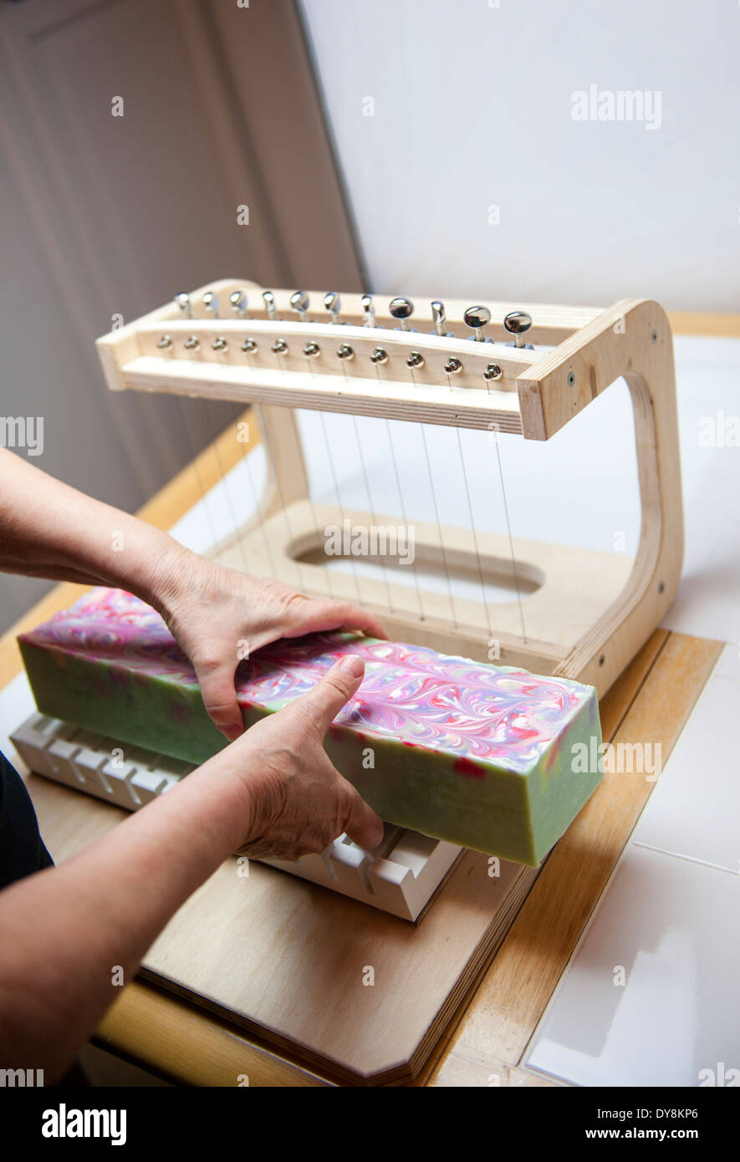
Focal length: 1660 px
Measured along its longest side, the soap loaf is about 30 centimeters.
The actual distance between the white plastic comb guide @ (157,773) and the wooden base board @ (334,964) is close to 17 centimeters.
